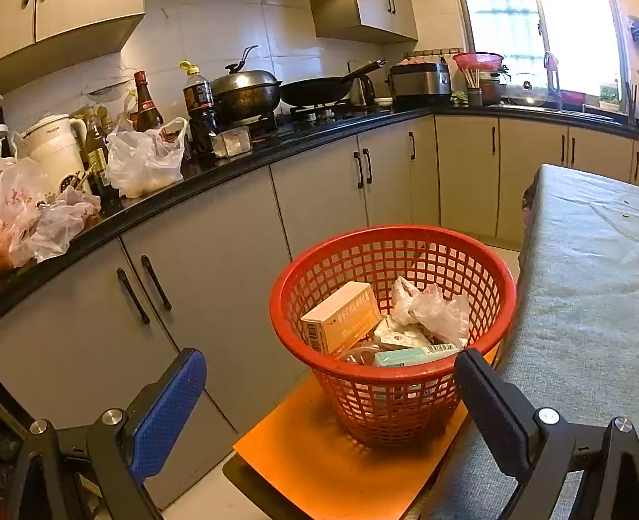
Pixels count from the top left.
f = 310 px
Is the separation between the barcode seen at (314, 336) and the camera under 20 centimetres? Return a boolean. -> False
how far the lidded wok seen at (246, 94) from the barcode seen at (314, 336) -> 84.7 centimetres.
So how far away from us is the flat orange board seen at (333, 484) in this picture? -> 25.4 centimetres.
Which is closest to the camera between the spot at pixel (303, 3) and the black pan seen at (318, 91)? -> The black pan seen at (318, 91).
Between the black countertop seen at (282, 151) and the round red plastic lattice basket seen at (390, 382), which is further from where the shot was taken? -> The black countertop.
